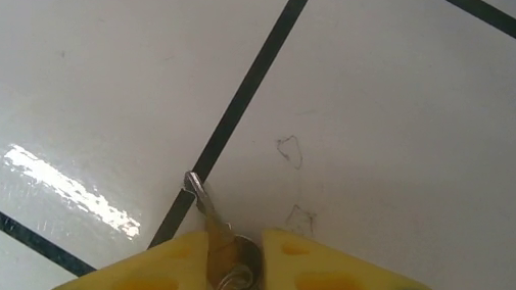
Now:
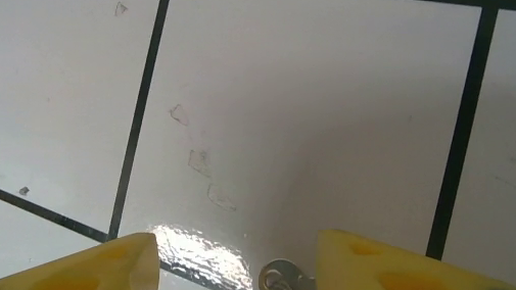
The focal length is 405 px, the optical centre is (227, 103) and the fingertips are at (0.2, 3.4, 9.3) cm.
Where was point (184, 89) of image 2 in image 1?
[307, 117]
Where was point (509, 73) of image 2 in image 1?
out of view
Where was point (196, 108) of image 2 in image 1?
[319, 151]
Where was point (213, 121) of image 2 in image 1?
[340, 175]
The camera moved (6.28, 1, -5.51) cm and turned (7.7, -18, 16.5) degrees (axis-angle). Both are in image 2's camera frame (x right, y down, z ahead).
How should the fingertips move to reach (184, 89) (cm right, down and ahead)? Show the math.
Same point in image 1: (307, 117)
Lens distortion: small
With the camera's turn undone = (307, 117) rotated by (-7.7, 18, -16.5) degrees = (462, 130)
Disparity in x = 462 − 184 = 278 px
Pixels from centre = 462 − 227 = 235 px
Depth = (focal length × move right − pixels from centre × move ahead) / disparity = (405 × 6.28 − 235 × (-5.51)) / 278 = (2543.4 − (-1294.85)) / 278 = 3838.25 / 278 = 13.8 cm
Right of the camera = (x − centre x) × depth / focal length = (184 − 227) × 13.8 / 405 = -1.5 cm
Down from the camera = (y − centre y) × depth / focal length = (89 − 103) × 13.8 / 405 = -0.5 cm
Offset = (right, down, depth) − fingertips = (-1.5, -0.5, 13.8) − (0.2, 3.4, 9.3) = (-1.7, -3.9, 4.5) cm
Between the fingers? no
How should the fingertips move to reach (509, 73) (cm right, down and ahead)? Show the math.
Same point in image 1: out of view, so can't triangulate
Depth ≈ 10.4 cm
Right of the camera = (x − centre x) × depth / focal length = (509 − 227) × 10.4 / 405 = 7.2 cm
Down from the camera = (y − centre y) × depth / focal length = (73 − 103) × 10.4 / 405 = -0.8 cm
Offset = (right, down, depth) − fingertips = (7.2, -0.8, 10.4) − (0.2, 3.4, 9.3) = (7.0, -4.2, 1.1) cm
Between the fingers? no
